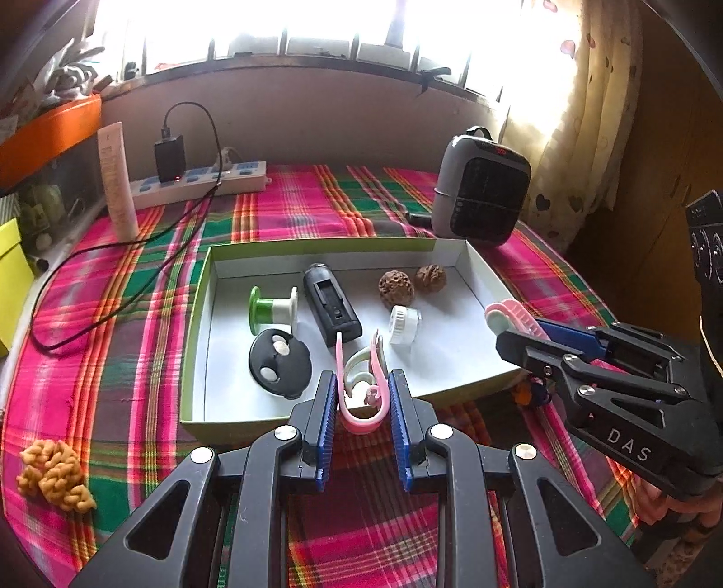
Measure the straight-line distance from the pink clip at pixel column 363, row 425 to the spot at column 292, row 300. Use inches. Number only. 3.8
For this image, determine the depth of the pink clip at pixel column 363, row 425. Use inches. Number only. 4.0
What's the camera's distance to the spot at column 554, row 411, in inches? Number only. 6.9
